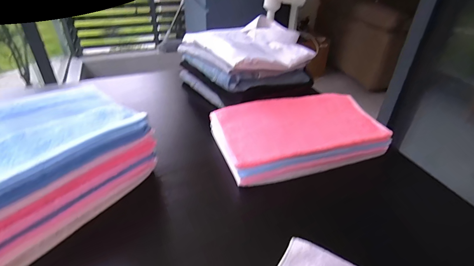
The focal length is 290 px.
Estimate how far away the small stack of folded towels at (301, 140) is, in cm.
60.9
